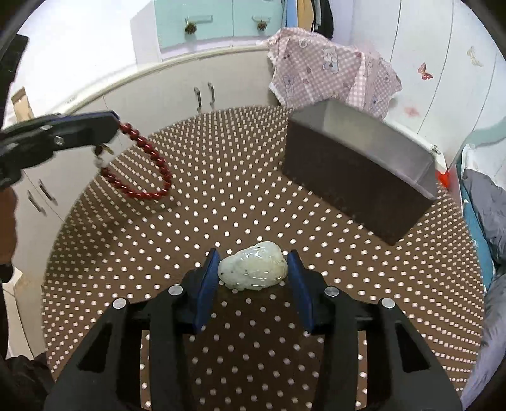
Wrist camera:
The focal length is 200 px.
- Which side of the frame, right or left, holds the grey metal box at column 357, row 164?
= right
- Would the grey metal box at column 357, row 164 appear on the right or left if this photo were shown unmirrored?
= right
